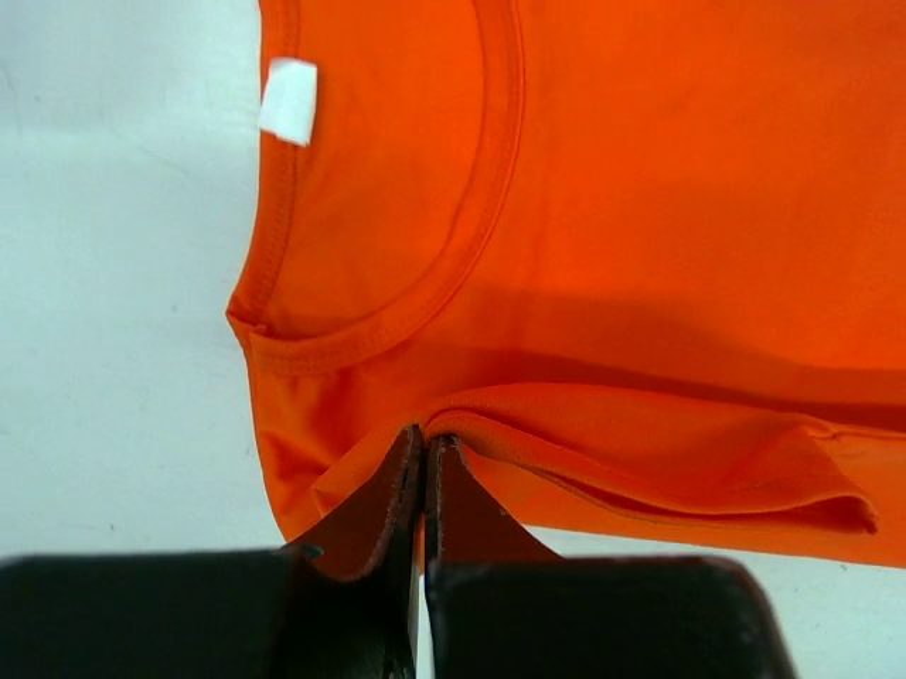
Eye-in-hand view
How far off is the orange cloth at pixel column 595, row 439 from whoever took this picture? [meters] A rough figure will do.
About 0.19 meters
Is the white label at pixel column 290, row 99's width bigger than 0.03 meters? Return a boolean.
False
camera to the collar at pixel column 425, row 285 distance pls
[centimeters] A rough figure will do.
About 20 centimeters
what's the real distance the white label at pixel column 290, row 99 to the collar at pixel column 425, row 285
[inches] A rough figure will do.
About 3 inches
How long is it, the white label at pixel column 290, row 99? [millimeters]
About 26 millimeters
